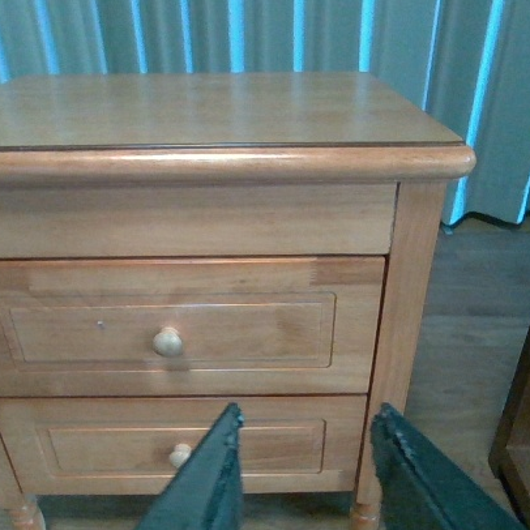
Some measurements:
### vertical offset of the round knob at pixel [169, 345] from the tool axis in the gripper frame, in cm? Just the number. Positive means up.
-19.7

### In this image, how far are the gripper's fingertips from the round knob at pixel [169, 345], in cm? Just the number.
37.1

